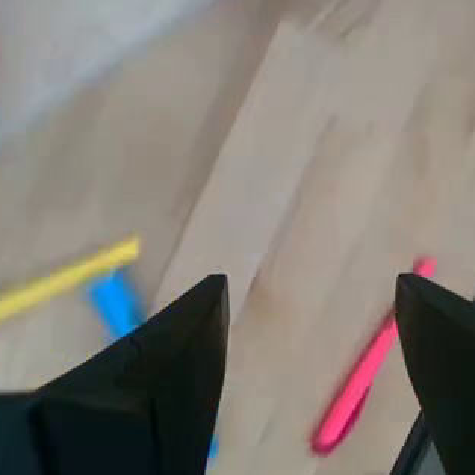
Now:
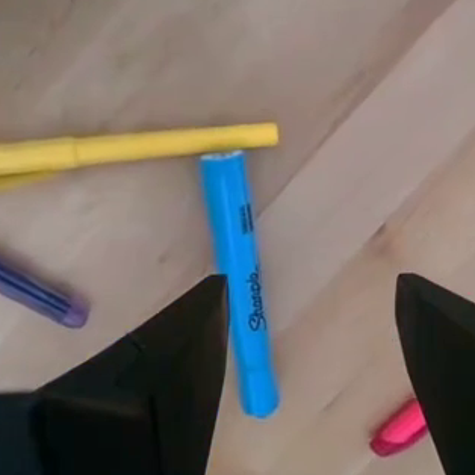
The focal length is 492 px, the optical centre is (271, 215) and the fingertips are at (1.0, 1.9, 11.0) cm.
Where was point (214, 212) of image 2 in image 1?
[110, 320]
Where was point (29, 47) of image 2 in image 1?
out of view
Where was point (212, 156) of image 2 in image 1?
[93, 282]
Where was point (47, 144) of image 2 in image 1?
out of view
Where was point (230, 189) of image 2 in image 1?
[116, 300]
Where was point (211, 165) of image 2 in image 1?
[95, 288]
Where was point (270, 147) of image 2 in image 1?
[134, 261]
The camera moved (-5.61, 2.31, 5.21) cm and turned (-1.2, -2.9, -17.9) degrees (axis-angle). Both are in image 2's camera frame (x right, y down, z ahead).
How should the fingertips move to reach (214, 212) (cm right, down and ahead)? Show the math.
Same point in image 1: (110, 320)
Lens distortion: small
Corrected for the turn = (110, 320) rotated by (1.2, 2.9, 17.9) degrees = (115, 258)
Disparity in x = 115 - 214 = -99 px
Pixels from centre = 115 - 271 = -156 px
Depth = (focal length × move right - pixels from centre × move ahead) / disparity = (492 × (-5.61) - (-156) × 5.21) / (-99) = (-2760.12 - (-812.76)) / (-99) = -1947.36 / (-99) = 19.7 cm
Right of the camera = (x - centre x) × depth / focal length = (214 - 271) × 19.7 / 492 = -2.3 cm
Down from the camera = (y - centre y) × depth / focal length = (212 - 215) × 19.7 / 492 = -0.1 cm
From the fingertips = (right, down, depth) - fingertips = (-2.3, -0.1, 19.7) - (1.0, 1.9, 11.0) = (-3.3, -2.0, 8.7) cm
Between the fingers? no
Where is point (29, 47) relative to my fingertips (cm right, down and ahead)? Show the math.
Same point in image 1: out of view, so can't triangulate
Depth ≈ 17.1 cm
Right of the camera = (x - centre x) × depth / focal length = (29 - 271) × 17.1 / 492 = -8.4 cm
Down from the camera = (y - centre y) × depth / focal length = (47 - 215) × 17.1 / 492 = -5.8 cm
From the fingertips = (right, down, depth) - fingertips = (-8.4, -5.8, 17.1) - (1.0, 1.9, 11.0) = (-9.4, -7.7, 6.1) cm
Between the fingers? no
